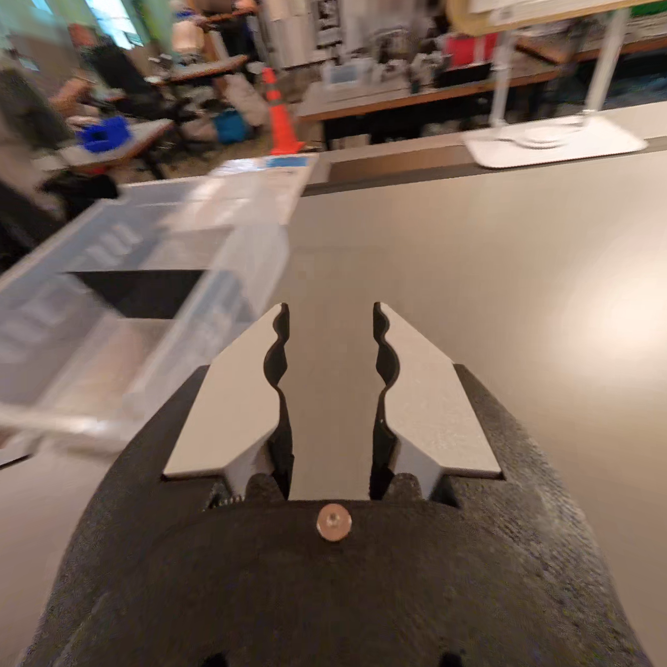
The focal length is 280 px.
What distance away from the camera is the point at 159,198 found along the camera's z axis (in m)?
0.365

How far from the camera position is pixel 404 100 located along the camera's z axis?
1.349m

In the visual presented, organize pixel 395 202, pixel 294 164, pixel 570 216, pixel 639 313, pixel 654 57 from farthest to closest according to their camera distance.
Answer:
pixel 654 57 → pixel 294 164 → pixel 395 202 → pixel 570 216 → pixel 639 313

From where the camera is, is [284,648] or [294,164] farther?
[294,164]

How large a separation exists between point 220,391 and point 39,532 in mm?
265

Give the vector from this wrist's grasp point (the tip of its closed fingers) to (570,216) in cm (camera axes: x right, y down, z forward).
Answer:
(29.3, -12.9, 19.3)

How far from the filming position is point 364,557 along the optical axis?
0.151 ft

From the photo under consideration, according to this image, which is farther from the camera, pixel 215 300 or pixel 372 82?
pixel 372 82

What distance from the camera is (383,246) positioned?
36.7cm

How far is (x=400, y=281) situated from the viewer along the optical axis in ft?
1.052

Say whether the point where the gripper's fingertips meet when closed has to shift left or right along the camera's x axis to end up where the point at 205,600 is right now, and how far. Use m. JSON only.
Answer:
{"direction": "left", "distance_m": 0.019}

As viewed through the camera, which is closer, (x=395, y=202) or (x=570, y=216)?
(x=570, y=216)

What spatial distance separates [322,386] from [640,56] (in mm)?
2136

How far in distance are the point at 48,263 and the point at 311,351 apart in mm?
286

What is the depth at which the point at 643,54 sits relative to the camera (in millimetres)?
1294

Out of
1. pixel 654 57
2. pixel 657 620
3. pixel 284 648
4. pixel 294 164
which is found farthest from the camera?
pixel 654 57

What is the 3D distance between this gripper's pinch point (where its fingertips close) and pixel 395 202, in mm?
350

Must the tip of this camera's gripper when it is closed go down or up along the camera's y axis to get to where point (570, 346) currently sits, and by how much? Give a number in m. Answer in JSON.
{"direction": "down", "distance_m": 0.027}

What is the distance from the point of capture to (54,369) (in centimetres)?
30.3

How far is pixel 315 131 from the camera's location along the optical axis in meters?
3.410

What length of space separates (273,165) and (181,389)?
64.6 cm

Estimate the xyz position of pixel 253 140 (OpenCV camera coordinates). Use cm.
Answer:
(-106.1, -255.1, 369.3)

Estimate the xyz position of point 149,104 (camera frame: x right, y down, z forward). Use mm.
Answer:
(-1947, -2424, 2956)

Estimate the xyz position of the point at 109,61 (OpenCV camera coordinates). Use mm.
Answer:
(-2180, -2650, 2724)

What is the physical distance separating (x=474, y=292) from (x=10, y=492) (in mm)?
458

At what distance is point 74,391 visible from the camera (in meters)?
0.293

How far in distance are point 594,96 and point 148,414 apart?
74.3 cm
